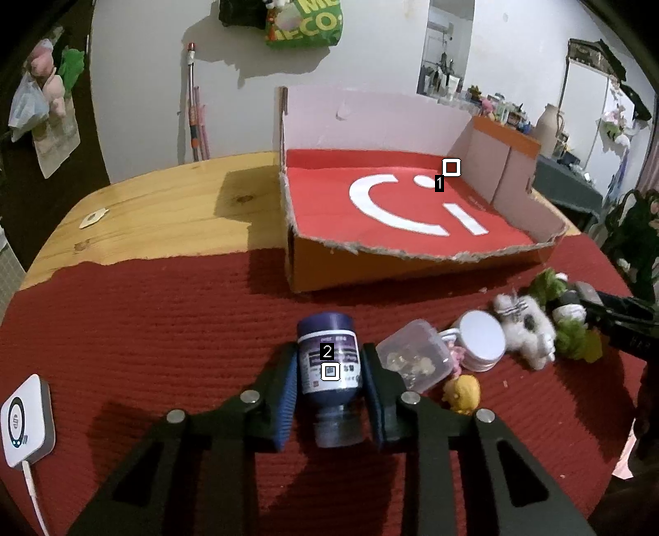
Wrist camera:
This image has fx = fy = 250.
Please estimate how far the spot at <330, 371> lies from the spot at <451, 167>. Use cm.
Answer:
35.6
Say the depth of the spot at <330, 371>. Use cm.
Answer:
9.6
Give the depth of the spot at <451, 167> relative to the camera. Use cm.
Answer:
31.7
